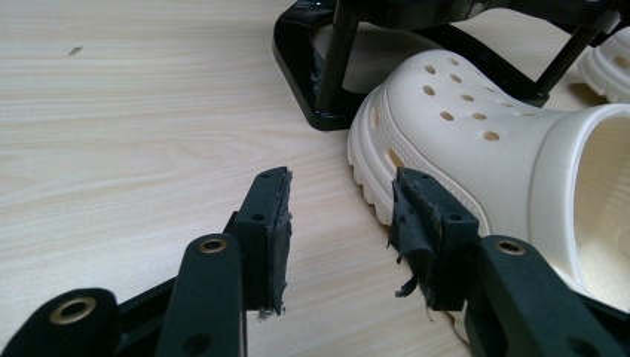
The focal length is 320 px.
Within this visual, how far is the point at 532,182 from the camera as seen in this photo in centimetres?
13.5

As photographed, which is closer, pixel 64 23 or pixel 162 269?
pixel 162 269

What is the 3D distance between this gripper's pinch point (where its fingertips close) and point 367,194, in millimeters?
94

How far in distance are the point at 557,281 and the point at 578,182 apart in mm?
154

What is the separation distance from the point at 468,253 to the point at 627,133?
138 millimetres

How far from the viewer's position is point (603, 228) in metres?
0.17

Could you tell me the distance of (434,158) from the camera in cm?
16.8

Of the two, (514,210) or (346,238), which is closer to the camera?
(514,210)

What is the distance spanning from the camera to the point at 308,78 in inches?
10.95

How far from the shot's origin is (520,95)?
0.33m

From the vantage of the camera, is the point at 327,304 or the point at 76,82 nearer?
the point at 327,304

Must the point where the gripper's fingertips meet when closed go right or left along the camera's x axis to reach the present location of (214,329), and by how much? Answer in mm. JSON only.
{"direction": "left", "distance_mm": 25}

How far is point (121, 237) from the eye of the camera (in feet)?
0.56

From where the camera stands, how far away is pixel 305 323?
157mm

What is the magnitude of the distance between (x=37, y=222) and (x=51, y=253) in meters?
0.02

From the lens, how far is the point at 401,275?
184mm

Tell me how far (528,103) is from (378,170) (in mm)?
236

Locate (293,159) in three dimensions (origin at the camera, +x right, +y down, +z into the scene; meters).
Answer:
(-0.015, -0.013, 0.229)

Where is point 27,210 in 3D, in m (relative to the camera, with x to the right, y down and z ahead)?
(-0.152, 0.017, 0.169)

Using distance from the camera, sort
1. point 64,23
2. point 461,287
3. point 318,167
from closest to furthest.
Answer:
point 461,287 → point 318,167 → point 64,23

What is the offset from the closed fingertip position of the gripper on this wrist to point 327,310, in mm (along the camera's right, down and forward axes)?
(-3, 59, 50)

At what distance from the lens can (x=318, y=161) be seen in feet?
0.76

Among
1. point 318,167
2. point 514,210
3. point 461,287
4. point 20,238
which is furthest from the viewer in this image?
point 318,167

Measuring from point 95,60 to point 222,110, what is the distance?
119mm

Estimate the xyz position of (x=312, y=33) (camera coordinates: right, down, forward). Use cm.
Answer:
(-0.3, -15.6, 34.6)

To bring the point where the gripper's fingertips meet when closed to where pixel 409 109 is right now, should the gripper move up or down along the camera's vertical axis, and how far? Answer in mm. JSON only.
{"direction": "up", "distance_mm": 48}
